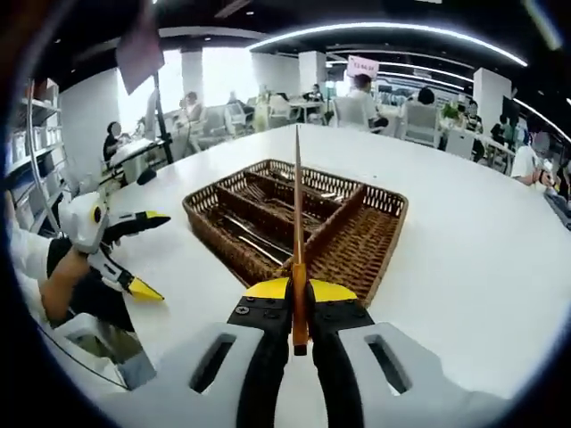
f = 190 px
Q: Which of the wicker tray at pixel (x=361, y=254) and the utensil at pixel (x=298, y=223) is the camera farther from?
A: The wicker tray.
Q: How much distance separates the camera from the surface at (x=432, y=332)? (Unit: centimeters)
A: 14.2cm.
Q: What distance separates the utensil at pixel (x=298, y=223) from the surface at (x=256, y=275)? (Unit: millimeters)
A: 109mm.
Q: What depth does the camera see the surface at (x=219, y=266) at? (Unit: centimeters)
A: 25.8cm.
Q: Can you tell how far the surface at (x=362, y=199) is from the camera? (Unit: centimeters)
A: 35.5cm.
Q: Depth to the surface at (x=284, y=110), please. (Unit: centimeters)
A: 303.7cm.
